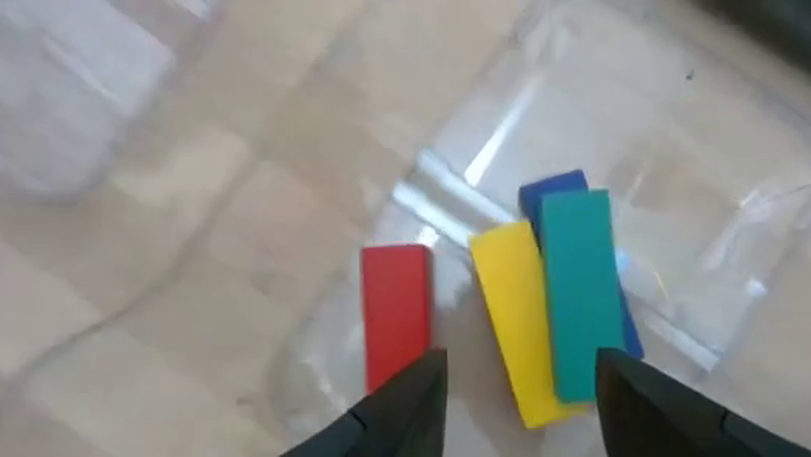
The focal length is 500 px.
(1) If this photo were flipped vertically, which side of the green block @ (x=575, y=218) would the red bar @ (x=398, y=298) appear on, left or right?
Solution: Left.
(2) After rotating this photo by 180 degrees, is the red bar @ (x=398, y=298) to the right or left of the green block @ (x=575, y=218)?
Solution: Right.
